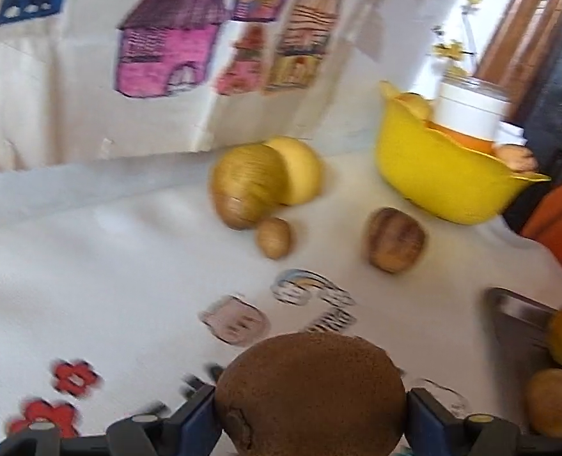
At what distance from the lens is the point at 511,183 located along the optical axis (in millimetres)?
454

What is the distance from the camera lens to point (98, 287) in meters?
0.235

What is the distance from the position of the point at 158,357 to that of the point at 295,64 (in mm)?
267

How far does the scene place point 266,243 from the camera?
1.026ft

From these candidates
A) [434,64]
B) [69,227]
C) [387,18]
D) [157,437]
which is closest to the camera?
[157,437]

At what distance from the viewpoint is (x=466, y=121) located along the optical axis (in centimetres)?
46.9

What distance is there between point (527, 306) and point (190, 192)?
31.0 centimetres

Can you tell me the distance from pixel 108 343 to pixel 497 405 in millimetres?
239

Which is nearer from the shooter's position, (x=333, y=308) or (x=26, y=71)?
(x=26, y=71)

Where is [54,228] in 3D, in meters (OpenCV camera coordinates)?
(-0.134, -0.003, 0.259)

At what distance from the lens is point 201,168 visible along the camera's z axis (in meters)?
0.370

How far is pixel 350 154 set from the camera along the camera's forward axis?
57.2 centimetres

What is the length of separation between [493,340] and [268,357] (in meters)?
0.262

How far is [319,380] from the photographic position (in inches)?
4.94

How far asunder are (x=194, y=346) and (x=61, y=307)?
70 mm

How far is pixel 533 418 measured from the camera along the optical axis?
25.5 cm

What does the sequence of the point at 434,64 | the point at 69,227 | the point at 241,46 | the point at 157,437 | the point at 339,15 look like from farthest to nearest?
the point at 434,64 → the point at 339,15 → the point at 241,46 → the point at 69,227 → the point at 157,437

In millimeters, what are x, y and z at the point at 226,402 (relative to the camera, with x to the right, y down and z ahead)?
(-16, 48, 126)

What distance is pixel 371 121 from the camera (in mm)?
577

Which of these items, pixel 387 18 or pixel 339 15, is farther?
pixel 387 18

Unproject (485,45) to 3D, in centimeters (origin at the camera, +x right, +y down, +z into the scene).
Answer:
(26.8, -25.3, 56.3)

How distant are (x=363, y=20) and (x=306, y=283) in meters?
0.276

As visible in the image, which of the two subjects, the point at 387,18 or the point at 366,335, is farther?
the point at 387,18
